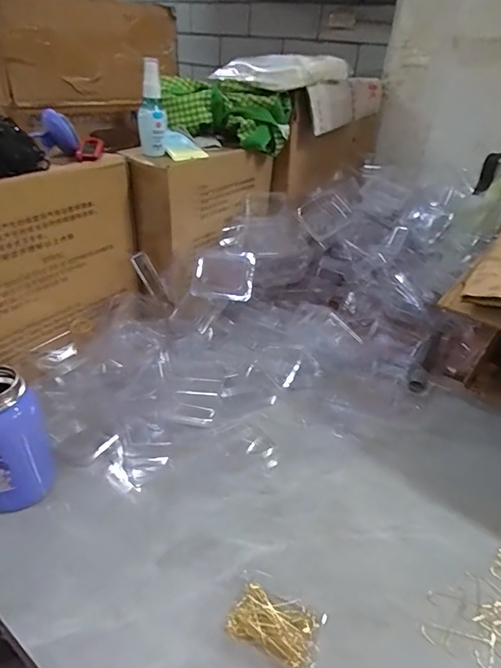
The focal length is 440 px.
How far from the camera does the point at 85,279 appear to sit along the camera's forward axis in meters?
0.632

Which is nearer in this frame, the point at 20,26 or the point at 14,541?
the point at 14,541

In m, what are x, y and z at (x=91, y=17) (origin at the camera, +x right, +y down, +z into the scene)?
(-0.262, -0.521, 0.723)

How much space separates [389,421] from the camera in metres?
0.596

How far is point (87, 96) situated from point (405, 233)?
0.595 meters

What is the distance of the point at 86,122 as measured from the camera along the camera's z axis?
0.775 metres

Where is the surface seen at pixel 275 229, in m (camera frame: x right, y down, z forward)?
(0.042, -0.173, 0.729)

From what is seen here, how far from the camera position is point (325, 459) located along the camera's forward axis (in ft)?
1.766

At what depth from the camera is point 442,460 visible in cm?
54.2

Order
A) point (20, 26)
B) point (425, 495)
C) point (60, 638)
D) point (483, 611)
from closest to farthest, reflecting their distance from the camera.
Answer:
point (60, 638) → point (483, 611) → point (425, 495) → point (20, 26)

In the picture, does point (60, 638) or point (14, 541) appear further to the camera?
point (14, 541)

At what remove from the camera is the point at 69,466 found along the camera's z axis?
0.501 metres

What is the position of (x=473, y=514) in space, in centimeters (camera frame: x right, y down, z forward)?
(24.4, 19.8, 48.1)

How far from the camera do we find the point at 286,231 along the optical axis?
72.8 cm

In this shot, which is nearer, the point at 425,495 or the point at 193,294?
the point at 425,495

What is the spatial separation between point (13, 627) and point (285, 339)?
488 mm

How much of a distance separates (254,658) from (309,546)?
11.4 centimetres

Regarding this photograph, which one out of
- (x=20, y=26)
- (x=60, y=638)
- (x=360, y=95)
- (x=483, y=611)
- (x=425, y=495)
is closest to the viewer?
(x=60, y=638)

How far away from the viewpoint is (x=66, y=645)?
0.357 metres

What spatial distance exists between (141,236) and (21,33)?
0.336 m

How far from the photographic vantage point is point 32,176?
52.6cm

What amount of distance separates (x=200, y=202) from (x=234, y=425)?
35.1cm

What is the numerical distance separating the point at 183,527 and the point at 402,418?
0.325m
